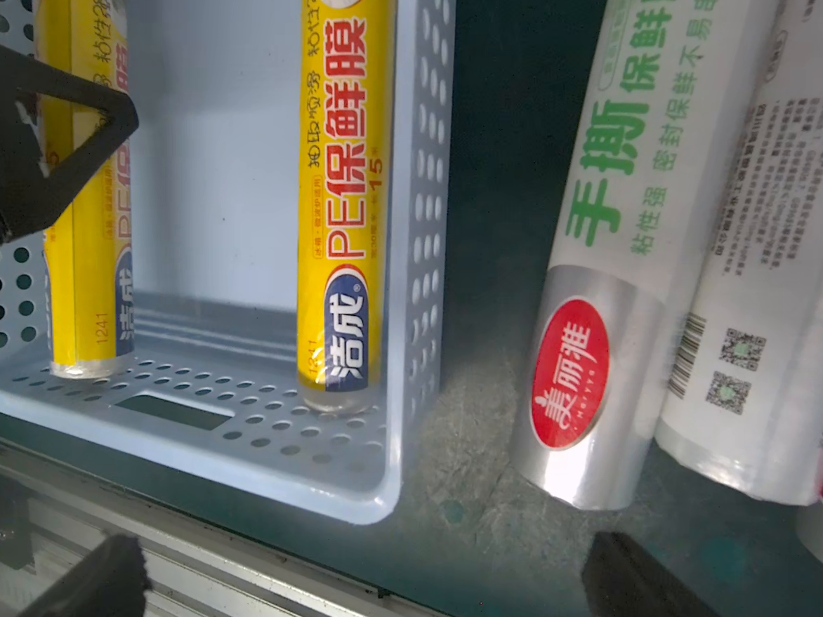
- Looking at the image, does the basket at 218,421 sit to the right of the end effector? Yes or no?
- no
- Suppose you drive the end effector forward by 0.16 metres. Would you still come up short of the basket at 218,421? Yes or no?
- no
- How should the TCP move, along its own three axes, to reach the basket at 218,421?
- 0.063 metres to the left, 0.058 metres down, 0.111 metres forward
